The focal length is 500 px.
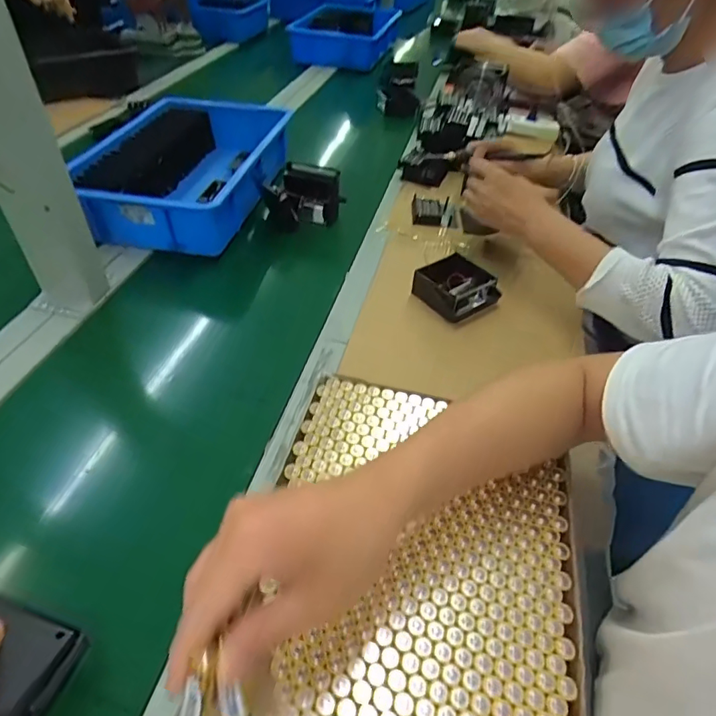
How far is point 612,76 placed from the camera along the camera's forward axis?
1.237m

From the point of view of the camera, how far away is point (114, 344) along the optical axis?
0.807 m

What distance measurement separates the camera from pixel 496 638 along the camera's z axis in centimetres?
35.8

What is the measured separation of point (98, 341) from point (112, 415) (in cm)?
13.5

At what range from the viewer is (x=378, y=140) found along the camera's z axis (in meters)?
1.218

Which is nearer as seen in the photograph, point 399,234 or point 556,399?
point 556,399

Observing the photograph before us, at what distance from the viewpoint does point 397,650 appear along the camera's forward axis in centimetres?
34.9

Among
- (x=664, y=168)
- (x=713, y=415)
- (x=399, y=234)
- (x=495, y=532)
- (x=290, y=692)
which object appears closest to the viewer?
(x=713, y=415)

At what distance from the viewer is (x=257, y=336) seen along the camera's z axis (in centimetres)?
92.0

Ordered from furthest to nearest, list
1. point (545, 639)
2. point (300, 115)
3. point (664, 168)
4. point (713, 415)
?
point (300, 115) > point (664, 168) > point (545, 639) > point (713, 415)

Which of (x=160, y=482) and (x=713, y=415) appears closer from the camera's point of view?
(x=713, y=415)

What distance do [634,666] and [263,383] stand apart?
749 millimetres

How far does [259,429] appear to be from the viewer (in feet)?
3.129

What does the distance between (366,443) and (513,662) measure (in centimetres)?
20.5

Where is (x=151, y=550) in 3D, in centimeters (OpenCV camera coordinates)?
(-37.2, 34.7, 90.1)

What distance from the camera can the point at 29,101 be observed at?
51.6 centimetres

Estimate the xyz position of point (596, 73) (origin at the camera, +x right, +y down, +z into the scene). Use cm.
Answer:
(59.4, -70.7, 124.5)

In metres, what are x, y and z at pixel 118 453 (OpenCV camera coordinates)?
(-0.420, 0.167, 0.878)

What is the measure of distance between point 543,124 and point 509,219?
0.603 m

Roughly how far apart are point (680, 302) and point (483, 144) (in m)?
0.448

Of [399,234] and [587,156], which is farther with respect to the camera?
[587,156]

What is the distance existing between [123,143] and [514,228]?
2.251 feet

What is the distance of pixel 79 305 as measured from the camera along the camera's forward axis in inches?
26.11
